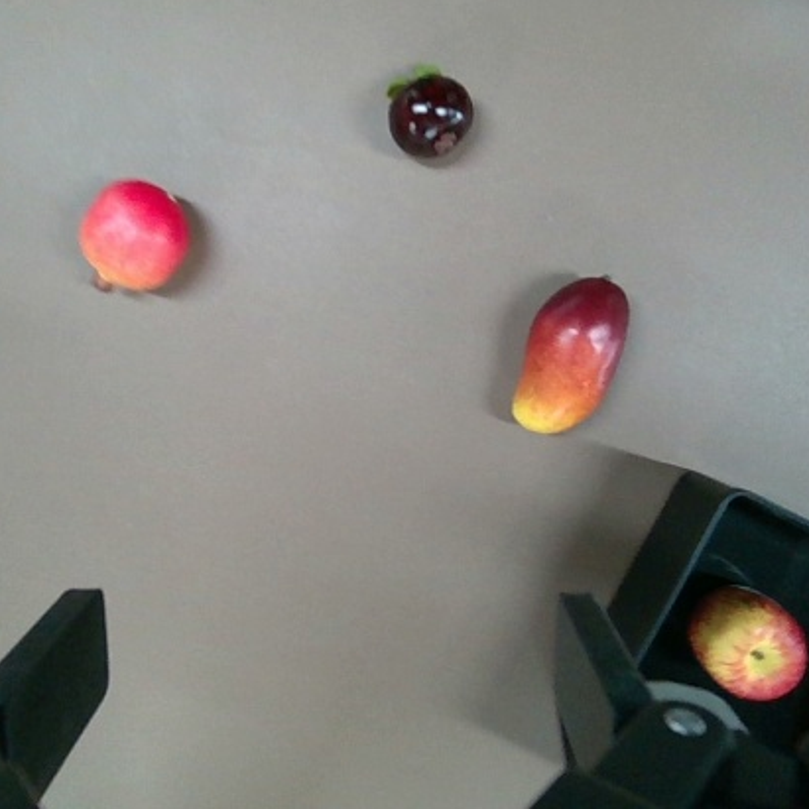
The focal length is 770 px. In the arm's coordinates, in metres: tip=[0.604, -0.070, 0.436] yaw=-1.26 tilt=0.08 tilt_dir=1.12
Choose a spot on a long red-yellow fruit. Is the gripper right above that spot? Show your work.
Long red-yellow fruit: pixel (575, 345)
Where the gripper would land: (398, 404)
Error right in the image ~ 0.127 m
Error up in the image ~ 0.046 m
Image right, in the arm's axes = (cos(yaw), sin(yaw)) = (cos(-1.26), sin(-1.26)) = (0.306, -0.952)
Image up, in the arm's axes = (-sin(yaw), cos(yaw)) = (0.952, 0.306)
Move = error right * image right + error up * image up = 0.127 * (0.306, -0.952) + 0.046 * (0.952, 0.306) = (0.083, -0.107) m
New position = tip + move = (0.604, -0.070) + (0.083, -0.107) = (0.687, -0.177) m
Distance to move = sqrt(0.083**2 + (-0.107)**2) = 0.135 m
Lined up (within 0.02 m)? 0.135 >= 0.02, so no
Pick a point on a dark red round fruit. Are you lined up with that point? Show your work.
Dark red round fruit: pixel (432, 111)
Where the gripper would land: (398, 404)
Error right in the image ~ 0.030 m
Error up in the image ~ 0.212 m
Image right, in the arm's axes = (cos(yaw), sin(yaw)) = (cos(-1.26), sin(-1.26)) = (0.306, -0.952)
Image up, in the arm's axes = (-sin(yaw), cos(yaw)) = (0.952, 0.306)
Move = error right * image right + error up * image up = 0.030 * (0.306, -0.952) + 0.212 * (0.952, 0.306) = (0.211, 0.036) m
New position = tip + move = (0.604, -0.070) + (0.211, 0.036) = (0.815, -0.034) m
Distance to move = sqrt(0.211**2 + 0.036**2) = 0.214 m
Lined up (within 0.02 m)? 0.214 >= 0.02, so no
